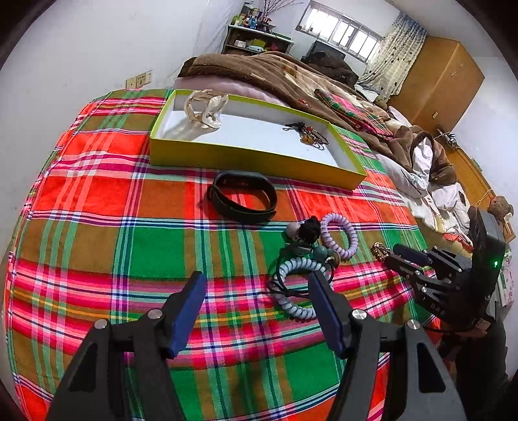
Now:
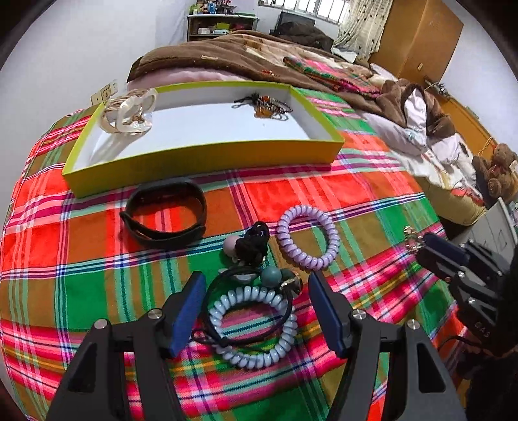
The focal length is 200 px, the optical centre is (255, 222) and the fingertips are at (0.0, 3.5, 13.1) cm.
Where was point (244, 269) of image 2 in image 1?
[303, 244]
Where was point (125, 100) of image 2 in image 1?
[212, 97]
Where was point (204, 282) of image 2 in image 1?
[273, 251]
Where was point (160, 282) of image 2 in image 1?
[237, 246]
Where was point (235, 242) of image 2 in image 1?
[299, 225]
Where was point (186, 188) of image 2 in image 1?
[261, 182]
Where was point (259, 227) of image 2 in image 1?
[314, 219]
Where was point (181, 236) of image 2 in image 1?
[261, 214]
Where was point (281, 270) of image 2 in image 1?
[327, 249]
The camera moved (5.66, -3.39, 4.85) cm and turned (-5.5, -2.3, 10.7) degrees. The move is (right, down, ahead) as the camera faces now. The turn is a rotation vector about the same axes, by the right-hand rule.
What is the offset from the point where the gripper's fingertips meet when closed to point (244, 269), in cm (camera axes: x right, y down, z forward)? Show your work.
Match in image 1: (303, 244)
Lens distortion: small
Without the rotation = (303, 244) rotated by (5.5, 2.3, -10.7) degrees = (313, 215)
Parallax in x = 313 - 244 = 69 px
Pixels from centre = 313 - 255 = 58 px
Depth = (focal length * move right - pixels from centre * move ahead) / parallax = (200 * 5.66 - 58 * 4.85) / 69 = (1132 - 281.3) / 69 = 850.7 / 69 = 12.3 cm
Right of the camera = (x - centre x) * depth / focal length = (244 - 255) * 12.3 / 200 = -0.7 cm
Down from the camera = (y - centre y) * depth / focal length = (269 - 222) * 12.3 / 200 = 2.9 cm
From the fingertips = (right, down, depth) - fingertips = (-0.7, 2.9, 12.3) - (0.0, 3.5, 13.1) = (-0.7, -0.6, -0.8) cm
Is that point where the fingertips would close? yes
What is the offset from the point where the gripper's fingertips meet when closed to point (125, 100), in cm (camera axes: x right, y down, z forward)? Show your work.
Match in image 1: (212, 97)
Lens distortion: too large to triangulate
Estimated depth ~ 13.7 cm
Right of the camera ~ -12.9 cm
Down from the camera ~ -12.1 cm
From the fingertips = (right, down, depth) - fingertips = (-12.9, -12.1, 13.7) - (0.0, 3.5, 13.1) = (-12.9, -15.6, 0.6) cm
Is that point where the fingertips would close? no
